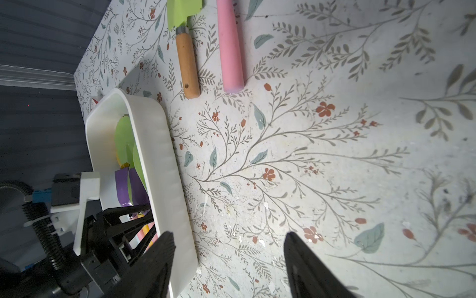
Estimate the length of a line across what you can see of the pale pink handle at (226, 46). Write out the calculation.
Real span ≈ 2.2 cm
Edges: (219, 47), (239, 45)
Apparent span = √((239 − 219)² + (47 − 45)²) = 20 px
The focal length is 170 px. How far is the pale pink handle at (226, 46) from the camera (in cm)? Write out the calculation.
Distance from the camera = focal length × real span ÷ apparent span = 170 × 2.2 ÷ 20 = 18.7 cm
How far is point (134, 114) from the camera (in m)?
0.24
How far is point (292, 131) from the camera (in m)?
0.18
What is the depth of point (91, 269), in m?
0.20
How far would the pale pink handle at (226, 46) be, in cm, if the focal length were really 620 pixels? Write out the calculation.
Distance from the camera = focal length × real span ÷ apparent span = 620 × 2.2 ÷ 20 = 68.2 cm
